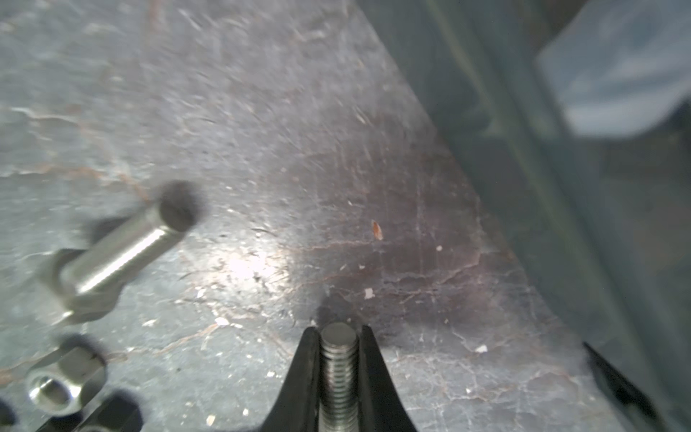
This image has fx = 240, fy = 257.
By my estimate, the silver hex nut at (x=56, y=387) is 10.7 cm from the camera.
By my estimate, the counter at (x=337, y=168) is 8.6 cm from the camera.
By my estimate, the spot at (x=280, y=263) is 9.6 cm from the camera.
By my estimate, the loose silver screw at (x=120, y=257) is 8.3 cm from the camera.
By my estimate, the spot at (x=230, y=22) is 7.7 cm from the camera.
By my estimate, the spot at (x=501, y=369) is 10.3 cm from the camera.
